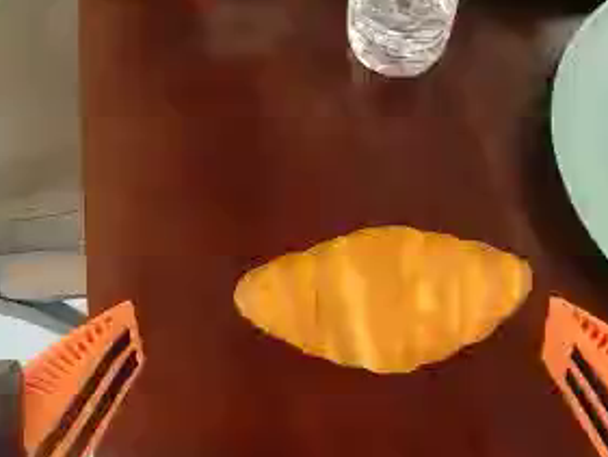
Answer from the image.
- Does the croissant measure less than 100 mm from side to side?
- Yes.
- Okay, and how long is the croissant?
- Around 137 mm long.
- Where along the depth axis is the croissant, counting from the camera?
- About 227 mm.
